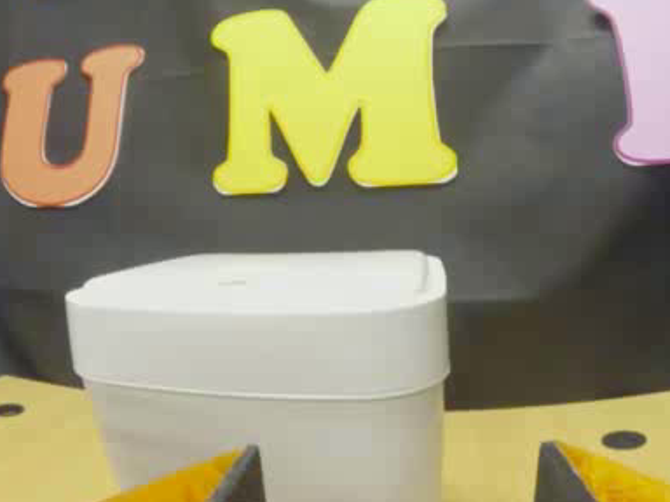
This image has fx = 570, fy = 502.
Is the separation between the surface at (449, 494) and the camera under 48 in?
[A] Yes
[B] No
[A] Yes
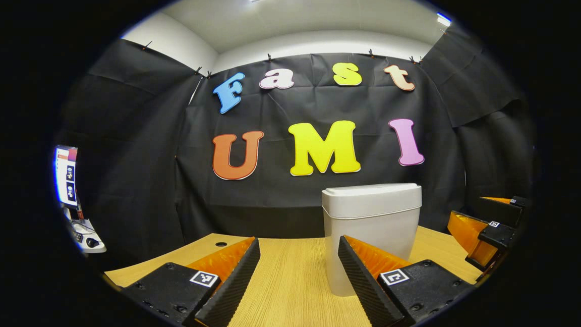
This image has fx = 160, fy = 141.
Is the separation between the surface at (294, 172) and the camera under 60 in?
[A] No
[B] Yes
[B] Yes
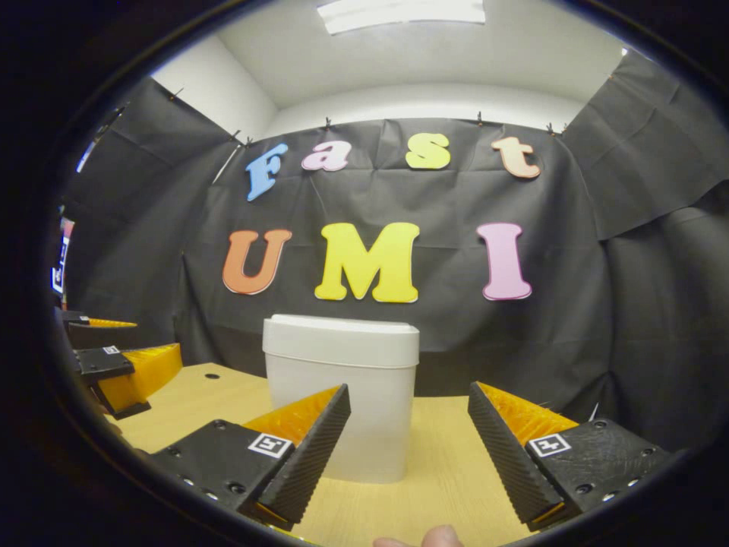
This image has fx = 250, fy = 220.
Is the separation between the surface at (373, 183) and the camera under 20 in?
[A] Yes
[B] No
[B] No
